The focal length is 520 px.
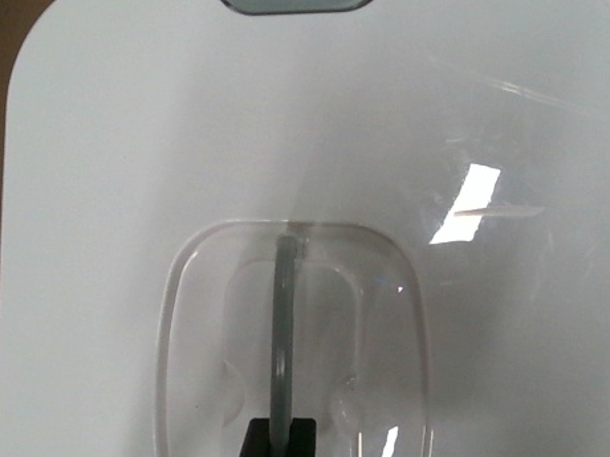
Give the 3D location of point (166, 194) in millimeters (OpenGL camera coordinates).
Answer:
(-50, 12, -186)

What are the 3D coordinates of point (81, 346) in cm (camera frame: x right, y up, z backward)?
(-8.0, -4.2, -18.1)

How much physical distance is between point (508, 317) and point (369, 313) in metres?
0.046

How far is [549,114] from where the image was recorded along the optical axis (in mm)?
167

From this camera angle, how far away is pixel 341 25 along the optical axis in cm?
17.8

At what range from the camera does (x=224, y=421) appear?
0.582ft

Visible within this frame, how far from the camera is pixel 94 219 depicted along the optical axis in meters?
0.186

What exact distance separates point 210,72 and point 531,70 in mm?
108

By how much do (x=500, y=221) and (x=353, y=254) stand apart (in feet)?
0.163

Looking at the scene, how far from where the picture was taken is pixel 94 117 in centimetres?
18.6

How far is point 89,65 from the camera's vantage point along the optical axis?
18.6 centimetres

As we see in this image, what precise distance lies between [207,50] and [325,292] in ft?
0.307

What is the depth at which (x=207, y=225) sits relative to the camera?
0.185 meters

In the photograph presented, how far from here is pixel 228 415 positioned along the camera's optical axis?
0.582ft

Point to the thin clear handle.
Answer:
(284, 318)
